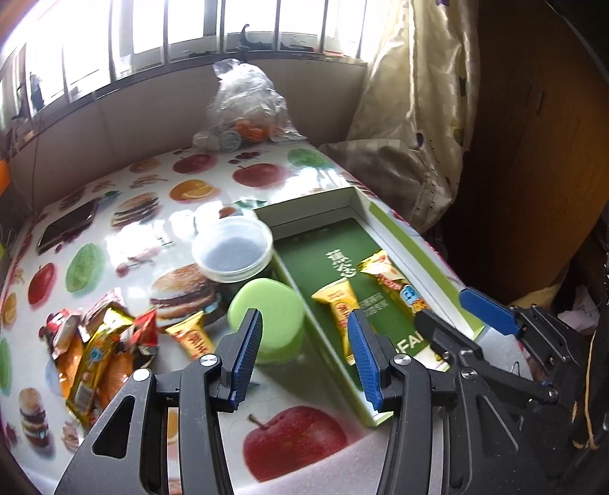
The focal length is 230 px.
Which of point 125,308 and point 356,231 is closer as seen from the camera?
point 125,308

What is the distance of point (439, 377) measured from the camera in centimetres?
6.9

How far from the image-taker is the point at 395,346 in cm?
19.8

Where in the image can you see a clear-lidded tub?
[232, 248]

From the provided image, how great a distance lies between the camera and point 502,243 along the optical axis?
624 mm

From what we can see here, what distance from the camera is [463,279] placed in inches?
32.02

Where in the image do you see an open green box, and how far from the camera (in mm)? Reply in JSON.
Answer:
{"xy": [415, 244], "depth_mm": 240}

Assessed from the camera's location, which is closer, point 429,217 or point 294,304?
point 294,304

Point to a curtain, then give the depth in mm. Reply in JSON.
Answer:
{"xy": [419, 114], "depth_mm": 469}

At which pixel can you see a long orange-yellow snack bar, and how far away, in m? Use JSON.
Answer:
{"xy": [388, 278], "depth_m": 0.223}

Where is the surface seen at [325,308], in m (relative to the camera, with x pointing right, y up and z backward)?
(0.022, -0.051, -0.222)

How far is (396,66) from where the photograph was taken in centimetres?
48.9

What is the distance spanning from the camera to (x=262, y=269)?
18.8 centimetres

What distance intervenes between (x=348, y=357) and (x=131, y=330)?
216 mm

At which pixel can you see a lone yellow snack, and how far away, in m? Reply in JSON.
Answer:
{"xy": [188, 335], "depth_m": 0.173}

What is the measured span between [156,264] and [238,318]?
17.0cm

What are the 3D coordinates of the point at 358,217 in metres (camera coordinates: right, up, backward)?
(0.077, 0.052, -0.314)

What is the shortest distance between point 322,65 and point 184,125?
0.411 m

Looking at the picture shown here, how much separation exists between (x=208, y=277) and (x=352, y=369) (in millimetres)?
146

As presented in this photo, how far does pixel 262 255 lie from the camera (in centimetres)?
18.7

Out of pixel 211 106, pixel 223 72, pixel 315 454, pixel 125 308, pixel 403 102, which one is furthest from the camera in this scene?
pixel 403 102

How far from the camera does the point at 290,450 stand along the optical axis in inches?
5.38

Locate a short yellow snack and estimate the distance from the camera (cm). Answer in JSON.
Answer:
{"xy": [337, 305], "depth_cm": 20.3}
